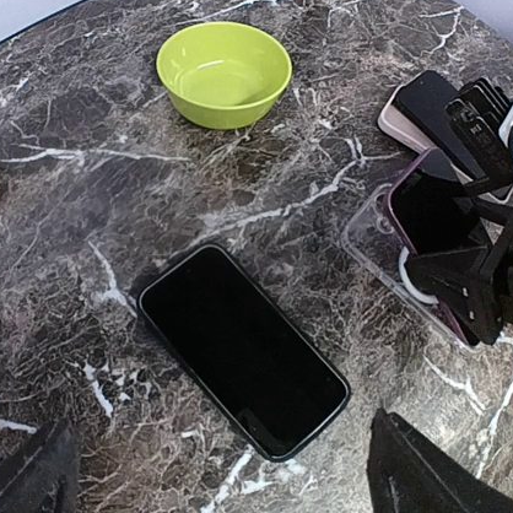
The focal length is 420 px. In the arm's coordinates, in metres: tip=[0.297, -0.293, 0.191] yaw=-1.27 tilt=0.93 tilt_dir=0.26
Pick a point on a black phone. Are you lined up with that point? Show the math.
Black phone: at (243, 350)
Going straight down, the gripper lands at: (208, 440)
Offset right in the image ~ 0.023 m
Offset up in the image ~ 0.059 m
Image right, in the arm's axes = (cos(yaw), sin(yaw)) = (cos(-1.27), sin(-1.27)) = (0.296, -0.955)
Image up, in the arm's axes = (-sin(yaw), cos(yaw)) = (0.955, 0.296)
Move = offset right * image right + offset up * image up = 0.023 * (0.296, -0.955) + 0.059 * (0.955, 0.296) = (0.063, -0.005) m
Target = tip + move = (0.297, -0.293) + (0.063, -0.005) = (0.360, -0.298) m
Length of the move = sqrt(0.063**2 + (-0.005)**2) = 0.063 m
Lined up (within 0.02 m)? 0.063 >= 0.02, so no
